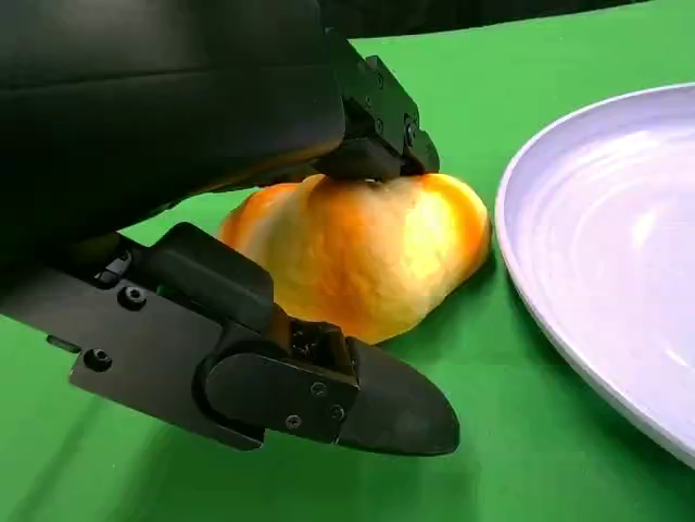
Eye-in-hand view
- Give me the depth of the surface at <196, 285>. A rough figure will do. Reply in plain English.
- The surface at <196, 285> appears at a camera distance of 8 cm.
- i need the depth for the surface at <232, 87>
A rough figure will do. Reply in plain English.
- The photo places the surface at <232, 87> at a depth of 7 cm.
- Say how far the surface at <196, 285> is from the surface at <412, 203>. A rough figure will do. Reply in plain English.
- The distance of the surface at <196, 285> from the surface at <412, 203> is about 8 cm.
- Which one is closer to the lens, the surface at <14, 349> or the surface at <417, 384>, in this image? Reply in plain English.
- Of the surface at <14, 349> and the surface at <417, 384>, the shallower in depth is the surface at <417, 384>.
